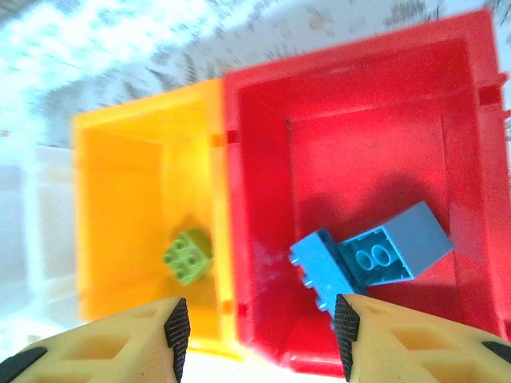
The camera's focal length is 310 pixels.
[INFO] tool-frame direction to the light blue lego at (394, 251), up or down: Down.
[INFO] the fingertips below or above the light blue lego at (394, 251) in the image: Below.
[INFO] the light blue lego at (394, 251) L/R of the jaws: Right.
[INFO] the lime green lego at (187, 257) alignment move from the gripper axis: Left by 5.4 centimetres, then down by 7.6 centimetres.
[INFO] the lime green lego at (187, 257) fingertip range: 15.7 centimetres.
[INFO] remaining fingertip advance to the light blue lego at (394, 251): 7.2 centimetres.
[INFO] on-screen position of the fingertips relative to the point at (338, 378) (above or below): Above.
